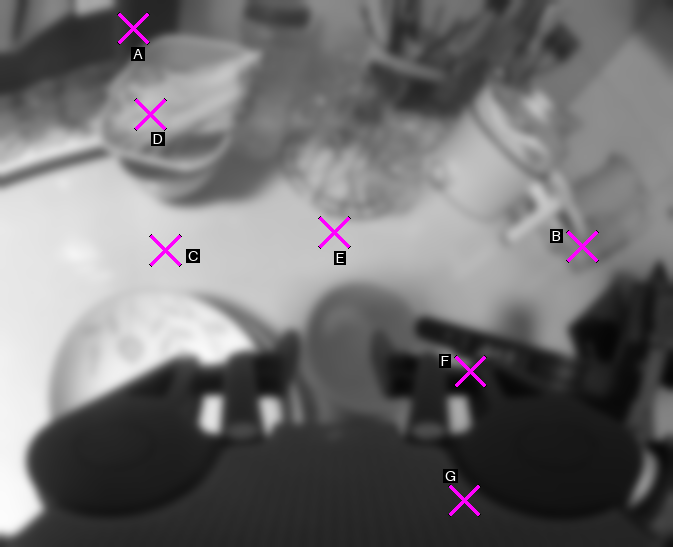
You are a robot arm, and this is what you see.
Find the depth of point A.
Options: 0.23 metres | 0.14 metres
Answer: 0.23 metres
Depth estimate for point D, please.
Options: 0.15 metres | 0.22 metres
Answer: 0.22 metres
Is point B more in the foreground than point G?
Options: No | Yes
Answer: No
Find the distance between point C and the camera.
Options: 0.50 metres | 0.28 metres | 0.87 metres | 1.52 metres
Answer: 0.28 metres
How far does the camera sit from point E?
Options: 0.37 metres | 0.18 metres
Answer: 0.37 metres
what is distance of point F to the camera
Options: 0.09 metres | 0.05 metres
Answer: 0.09 metres
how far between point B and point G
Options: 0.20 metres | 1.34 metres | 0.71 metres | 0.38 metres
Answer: 0.71 metres
